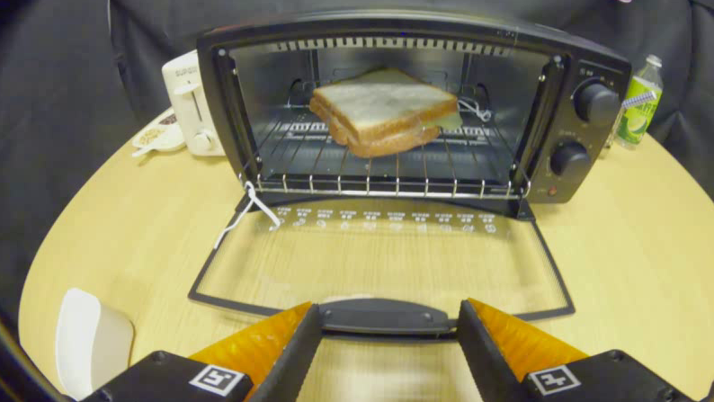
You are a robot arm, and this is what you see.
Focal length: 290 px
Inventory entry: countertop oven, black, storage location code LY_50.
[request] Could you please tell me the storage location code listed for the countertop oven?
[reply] The storage location code listed is LY_50.
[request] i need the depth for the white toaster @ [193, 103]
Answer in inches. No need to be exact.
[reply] 12
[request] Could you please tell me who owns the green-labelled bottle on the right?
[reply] I'm sorry, but the photo can't show who owns the bottle.
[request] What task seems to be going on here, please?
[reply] It looks like a gripper is being used to put a sandwich into a toaster oven or take it out.
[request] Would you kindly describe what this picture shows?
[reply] A two-fingered gripper faces an open black toaster oven with a sandwich on its rack, set on a light wooden table with a white appliance on the left and a green-labelled bottle on the right.
